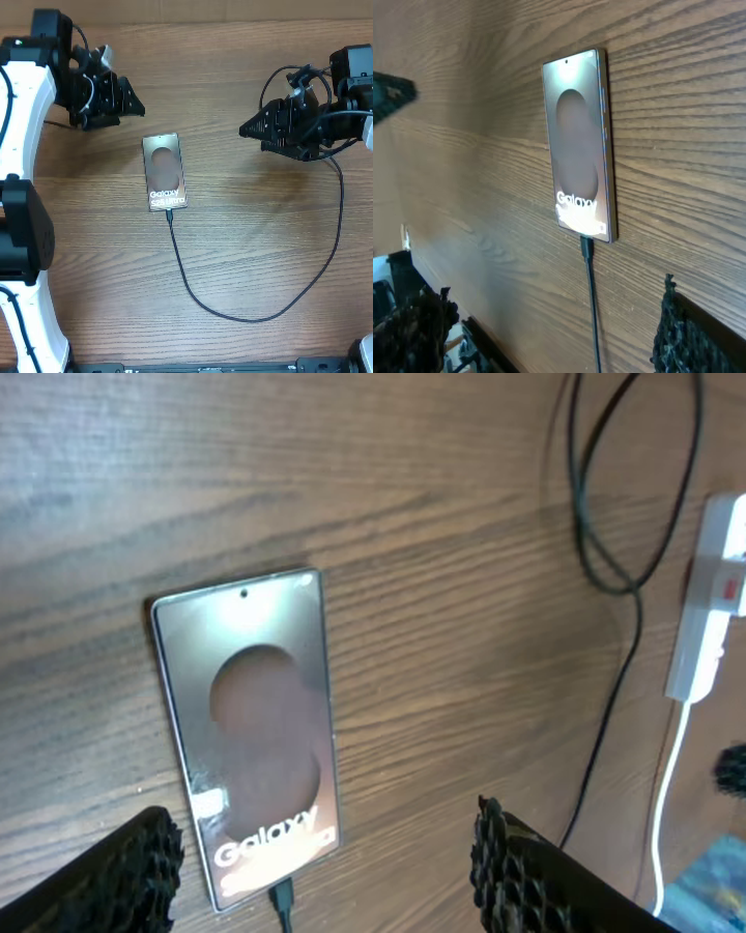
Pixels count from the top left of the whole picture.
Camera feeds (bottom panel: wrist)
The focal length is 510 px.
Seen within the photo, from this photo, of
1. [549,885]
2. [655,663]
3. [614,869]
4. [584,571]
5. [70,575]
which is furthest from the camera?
[614,869]

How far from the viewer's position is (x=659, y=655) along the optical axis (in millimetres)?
524

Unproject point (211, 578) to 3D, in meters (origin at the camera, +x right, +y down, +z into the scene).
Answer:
(-0.068, -0.031, 0.207)

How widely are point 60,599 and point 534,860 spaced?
174 millimetres

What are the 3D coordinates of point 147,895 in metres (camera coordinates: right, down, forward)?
(-0.038, 0.041, 0.082)

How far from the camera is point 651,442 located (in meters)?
0.405

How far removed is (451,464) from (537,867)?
24.4cm

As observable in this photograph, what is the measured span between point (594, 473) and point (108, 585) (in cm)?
33.1

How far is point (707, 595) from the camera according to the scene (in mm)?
506

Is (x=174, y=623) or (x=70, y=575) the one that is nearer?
(x=70, y=575)

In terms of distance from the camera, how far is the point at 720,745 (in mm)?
751

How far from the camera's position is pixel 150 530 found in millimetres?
186

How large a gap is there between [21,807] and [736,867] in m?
1.138

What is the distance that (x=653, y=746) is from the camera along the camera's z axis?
1.918 ft

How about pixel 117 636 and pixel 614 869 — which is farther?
pixel 614 869

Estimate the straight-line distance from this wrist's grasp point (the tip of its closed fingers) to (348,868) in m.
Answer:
0.240

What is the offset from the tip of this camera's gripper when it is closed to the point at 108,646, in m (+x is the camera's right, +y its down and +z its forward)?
(-0.094, -0.037, 0.092)

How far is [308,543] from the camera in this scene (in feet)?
0.763

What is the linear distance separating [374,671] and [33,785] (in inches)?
6.65

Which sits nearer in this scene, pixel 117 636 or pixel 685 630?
pixel 117 636

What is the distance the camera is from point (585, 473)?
1.166ft

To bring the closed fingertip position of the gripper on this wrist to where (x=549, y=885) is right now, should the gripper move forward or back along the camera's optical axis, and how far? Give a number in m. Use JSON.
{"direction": "back", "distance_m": 0.026}

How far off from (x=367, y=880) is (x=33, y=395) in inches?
12.10

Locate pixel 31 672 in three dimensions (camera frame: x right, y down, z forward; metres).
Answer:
(-0.123, 0.007, 0.172)

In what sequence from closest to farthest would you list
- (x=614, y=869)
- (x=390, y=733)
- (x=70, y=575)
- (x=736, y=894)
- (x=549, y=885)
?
1. (x=549, y=885)
2. (x=70, y=575)
3. (x=390, y=733)
4. (x=614, y=869)
5. (x=736, y=894)

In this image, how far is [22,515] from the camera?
0.159 meters

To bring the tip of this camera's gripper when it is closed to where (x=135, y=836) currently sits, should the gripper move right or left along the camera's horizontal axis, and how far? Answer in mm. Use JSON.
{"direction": "left", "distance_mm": 29}
